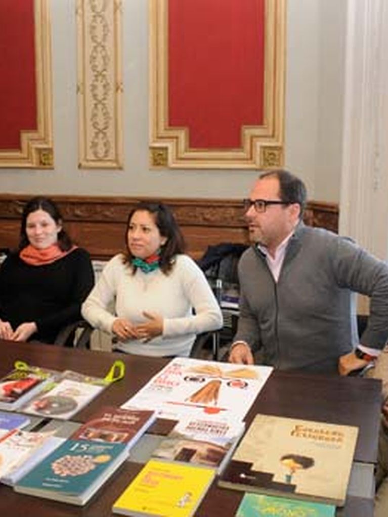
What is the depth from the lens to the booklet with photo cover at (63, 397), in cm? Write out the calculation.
Edges: (18, 410), (109, 384)
Actual span across the line of sight ~ 25.4 cm
Span in the image = sqrt((109 - 18)**2 + (410 - 384)**2) = 95 px
Focal length ~ 630 px
Distance from the camera = focal length * actual span / span in the image = 630 * 25.4 / 95 = 168.4 cm
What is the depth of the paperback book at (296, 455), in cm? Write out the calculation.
Edges: (234, 450), (351, 469)
Actual span across the line of sight ~ 25.1 cm
Span in the image = sqrt((351 - 234)**2 + (469 - 450)**2) = 119 px
Distance from the camera = focal length * actual span / span in the image = 630 * 25.1 / 119 = 132.9 cm
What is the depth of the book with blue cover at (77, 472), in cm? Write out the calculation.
Edges: (13, 489), (128, 449)
Actual span across the line of sight ~ 24.6 cm
Span in the image = sqrt((128 - 13)**2 + (489 - 449)**2) = 122 px
Distance from the camera = focal length * actual span / span in the image = 630 * 24.6 / 122 = 127.0 cm
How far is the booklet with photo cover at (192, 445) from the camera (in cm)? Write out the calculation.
Edges: (151, 457), (244, 423)
Actual span across the line of sight ~ 22.2 cm
Span in the image = sqrt((244 - 151)**2 + (457 - 423)**2) = 99 px
Distance from the camera = focal length * actual span / span in the image = 630 * 22.2 / 99 = 141.3 cm
